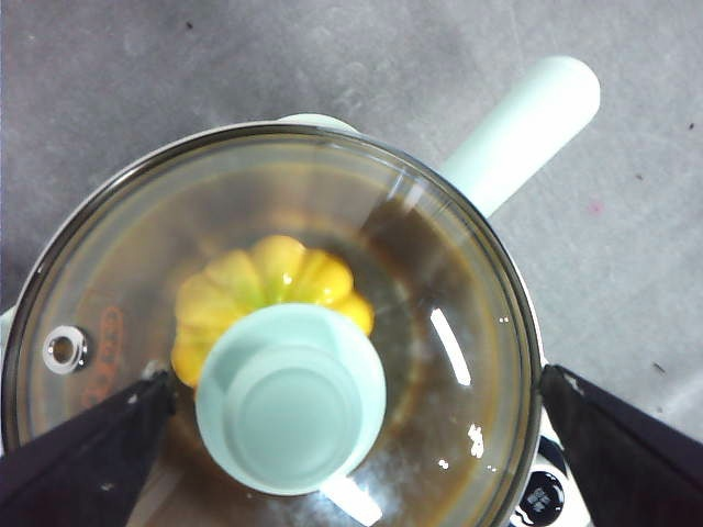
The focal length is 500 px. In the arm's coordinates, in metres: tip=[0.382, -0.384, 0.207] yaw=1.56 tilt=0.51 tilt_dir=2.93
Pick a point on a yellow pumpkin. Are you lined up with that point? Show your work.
Yellow pumpkin: at (274, 280)
Where the gripper would land: (363, 383)
Error right in the picture ≈ -0.024 m
Error up in the picture ≈ 0.029 m
Picture right, in the arm's axes = (cos(yaw), sin(yaw)) = (cos(1.56), sin(1.56)) = (0.011, 1.000)
Picture up, in the arm's axes = (-sin(yaw), cos(yaw)) = (-1.000, 0.011)
Move = error right × picture right + error up × picture up = -0.024 × (0.011, 1.000) + 0.029 × (-1.000, 0.011) = (-0.029, -0.024) m
Goal = tip + move = (0.382, -0.384) + (-0.029, -0.024) = (0.353, -0.408) m
Distance to move = √((-0.029)² + (-0.024)²) = 0.038 m
Lined up (within 0.02 m)? 0.038 ≥ 0.02, so no
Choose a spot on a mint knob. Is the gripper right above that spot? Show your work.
Mint knob: at (290, 395)
Where the gripper would land: (363, 383)
Error right in the picture ≈ -0.017 m
Error up in the picture ≈ 0.000 m
Picture right, in the arm's axes = (cos(yaw), sin(yaw)) = (cos(1.56), sin(1.56)) = (0.011, 1.000)
Picture up, in the arm's axes = (-sin(yaw), cos(yaw)) = (-1.000, 0.011)
Move = error right × picture right + error up × picture up = -0.017 × (0.011, 1.000) + 0.000 × (-1.000, 0.011) = (0.000, -0.017) m
Goal = tip + move = (0.382, -0.384) + (0.000, -0.017) = (0.382, -0.401) m
Distance to move = √(0.000² + (-0.017)²) = 0.017 m
Lined up (within 0.02 m)? 0.017 < 0.02, so yes
